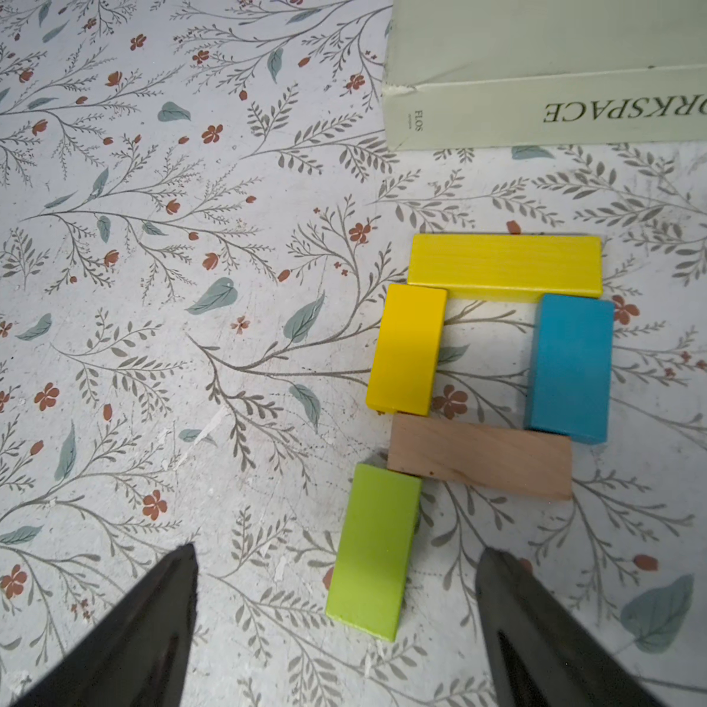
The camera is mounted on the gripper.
Discarding the one that sits higher in the picture, which of the blue block at [570, 367] or the green block at [375, 551] is kept?
[A] the green block [B] the blue block
[A]
Looking at a transparency of this image from its reverse side, is the blue block at [570, 367] to the left or right?
[A] right [B] left
[B]
On a round trip from its current spot to the blue block at [570, 367] and back, does the gripper's outbound leg head left in the camera view?
[A] yes [B] no
[B]
If the long yellow block at [504, 266] and the green block at [375, 551] traded places in a tray, with the green block at [375, 551] moving to where the long yellow block at [504, 266] is, which way in the image would the green block at [375, 551] move, right or left?
[A] left [B] right
[B]
If this photo were flipped horizontally, would the tan block at [478, 455] appear on the left or right side of the gripper?
[A] left [B] right
[A]
